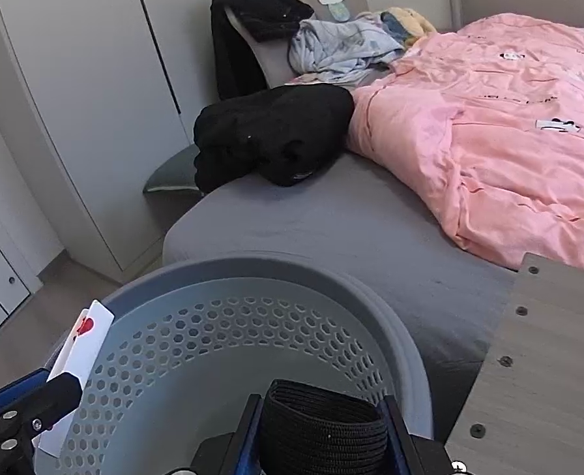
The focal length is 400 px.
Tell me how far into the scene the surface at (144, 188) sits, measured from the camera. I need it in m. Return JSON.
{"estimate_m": 1.430}
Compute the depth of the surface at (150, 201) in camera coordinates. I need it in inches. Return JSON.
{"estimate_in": 57.6}
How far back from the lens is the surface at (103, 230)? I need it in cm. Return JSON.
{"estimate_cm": 132.5}
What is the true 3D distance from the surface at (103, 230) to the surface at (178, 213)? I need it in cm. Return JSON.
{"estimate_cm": 33.6}
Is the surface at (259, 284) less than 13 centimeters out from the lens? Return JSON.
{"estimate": false}
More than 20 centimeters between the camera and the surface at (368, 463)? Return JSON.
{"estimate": false}
